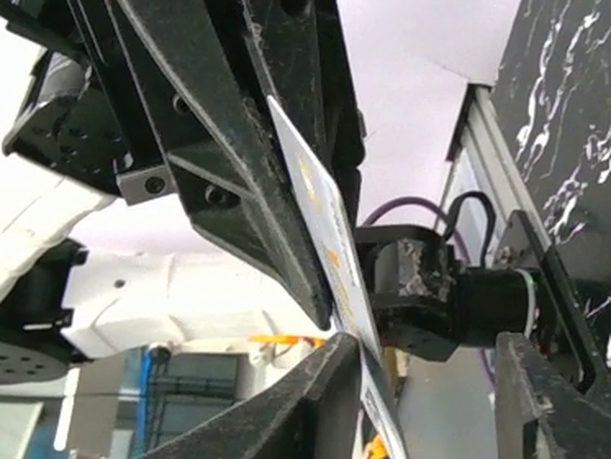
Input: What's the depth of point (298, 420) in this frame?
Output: 95 mm
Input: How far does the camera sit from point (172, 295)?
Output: 498 mm
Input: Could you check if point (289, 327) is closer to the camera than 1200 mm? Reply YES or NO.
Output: YES
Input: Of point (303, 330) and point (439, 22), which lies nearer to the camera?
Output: Point (303, 330)
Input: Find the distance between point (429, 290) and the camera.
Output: 476 mm
